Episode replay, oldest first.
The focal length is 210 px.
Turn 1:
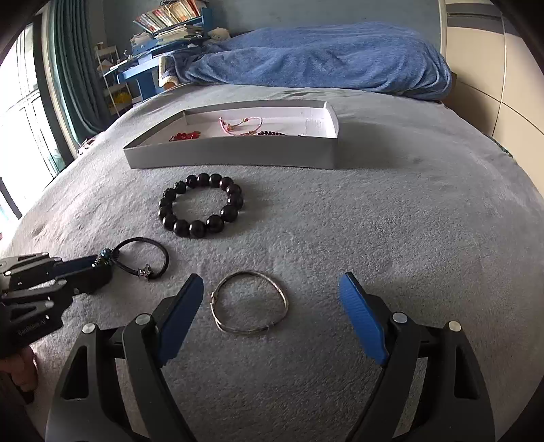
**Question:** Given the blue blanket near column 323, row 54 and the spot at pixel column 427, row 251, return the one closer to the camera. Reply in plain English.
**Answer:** The spot at pixel column 427, row 251, it seems.

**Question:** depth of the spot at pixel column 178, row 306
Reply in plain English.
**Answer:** Looks like 3.2 in.

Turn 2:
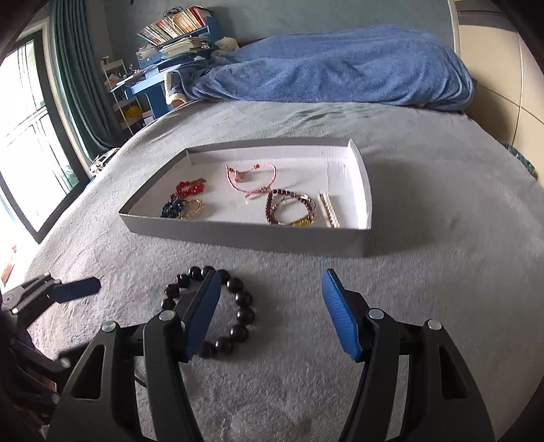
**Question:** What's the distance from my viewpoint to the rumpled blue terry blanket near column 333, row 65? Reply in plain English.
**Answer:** It's roughly 24.1 in from the lens.

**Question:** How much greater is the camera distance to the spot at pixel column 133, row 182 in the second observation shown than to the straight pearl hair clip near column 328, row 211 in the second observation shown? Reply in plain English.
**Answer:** That's about 6.4 in.

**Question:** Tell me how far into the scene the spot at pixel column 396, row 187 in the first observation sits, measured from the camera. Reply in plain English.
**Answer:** Roughly 7.4 in from the viewpoint.

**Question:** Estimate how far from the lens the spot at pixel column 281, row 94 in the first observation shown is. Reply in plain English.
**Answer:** It's 20.0 in away.

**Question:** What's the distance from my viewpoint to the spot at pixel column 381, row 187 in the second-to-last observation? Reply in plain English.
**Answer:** Its depth is about 7.4 in.

